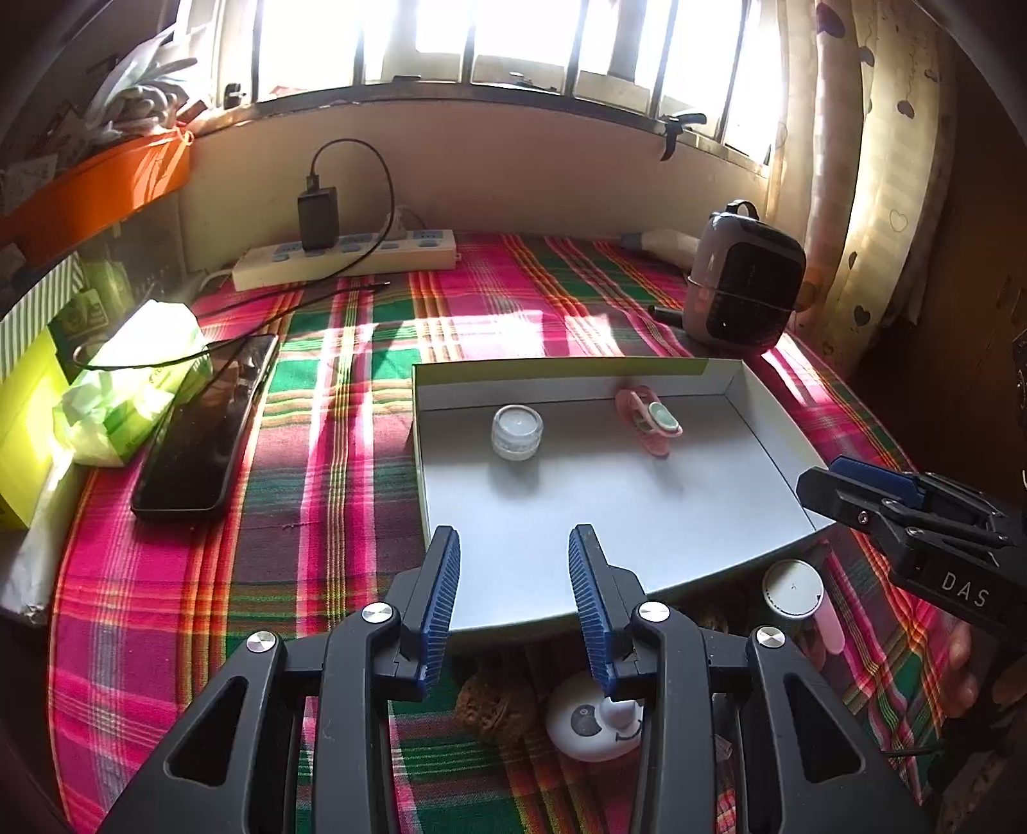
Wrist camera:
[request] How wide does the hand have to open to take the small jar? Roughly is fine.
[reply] 27 millimetres.
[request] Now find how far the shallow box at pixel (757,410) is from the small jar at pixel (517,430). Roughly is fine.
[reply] 184 millimetres.
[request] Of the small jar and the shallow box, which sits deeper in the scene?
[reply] The shallow box.
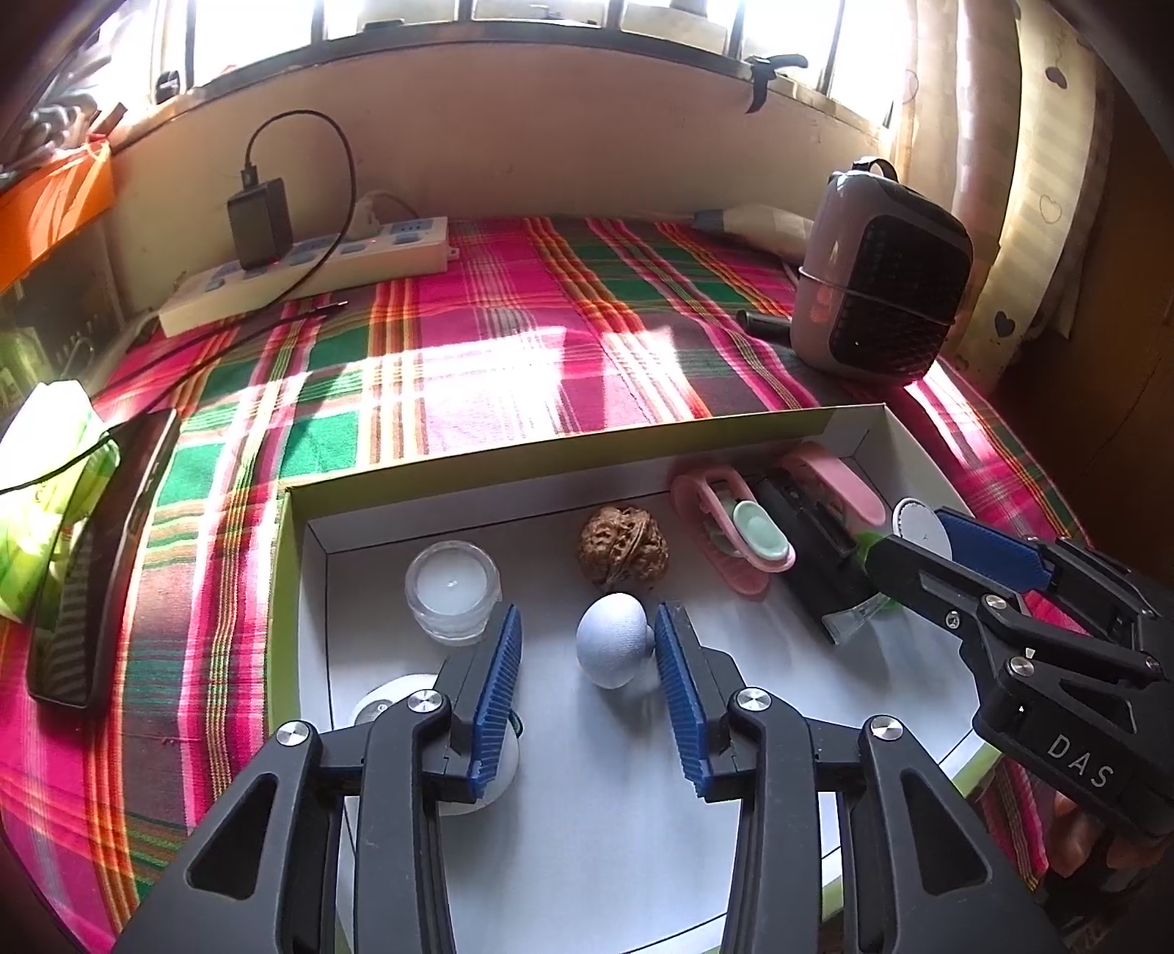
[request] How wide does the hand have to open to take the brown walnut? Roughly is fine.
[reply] 26 millimetres.
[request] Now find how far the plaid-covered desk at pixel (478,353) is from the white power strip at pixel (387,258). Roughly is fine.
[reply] 135 millimetres.
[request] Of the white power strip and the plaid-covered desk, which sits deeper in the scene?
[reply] The white power strip.
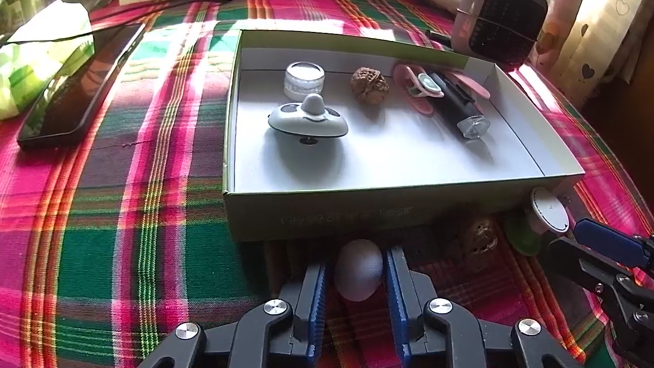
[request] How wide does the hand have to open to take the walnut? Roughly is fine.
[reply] 28 millimetres.
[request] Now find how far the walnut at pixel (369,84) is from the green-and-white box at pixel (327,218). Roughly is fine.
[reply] 109 millimetres.
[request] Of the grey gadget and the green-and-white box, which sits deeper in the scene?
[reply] The grey gadget.
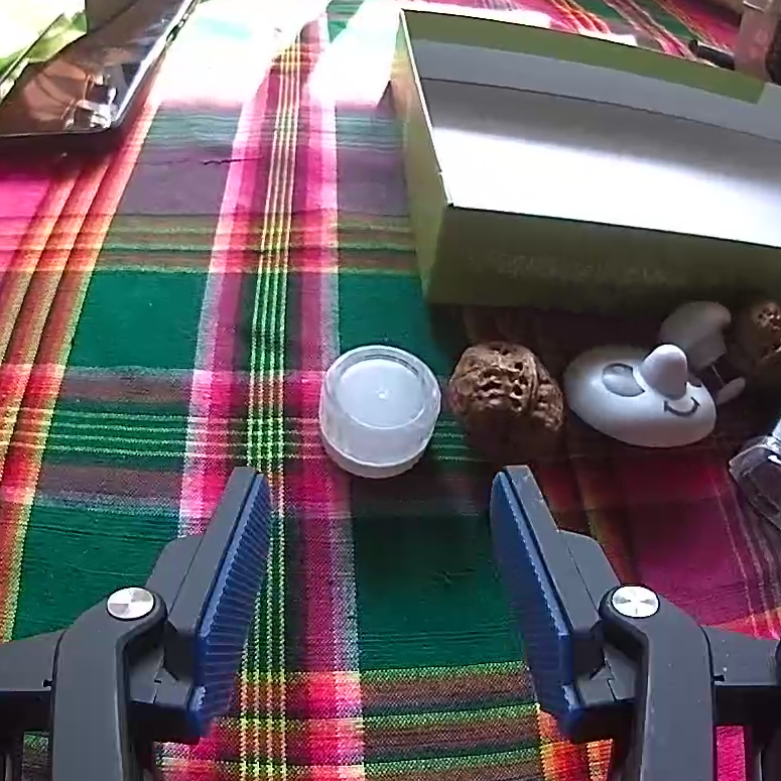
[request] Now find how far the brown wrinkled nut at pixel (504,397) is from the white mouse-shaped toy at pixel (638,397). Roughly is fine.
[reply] 35 millimetres.
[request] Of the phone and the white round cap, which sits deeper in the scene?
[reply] The phone.
